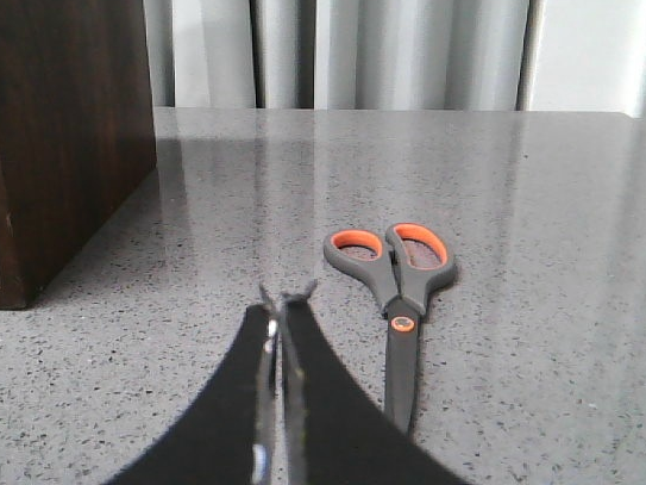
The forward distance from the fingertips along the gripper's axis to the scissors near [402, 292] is 17 centimeters.
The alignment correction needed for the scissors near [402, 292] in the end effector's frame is 7 centimeters to the right and 9 centimeters down.
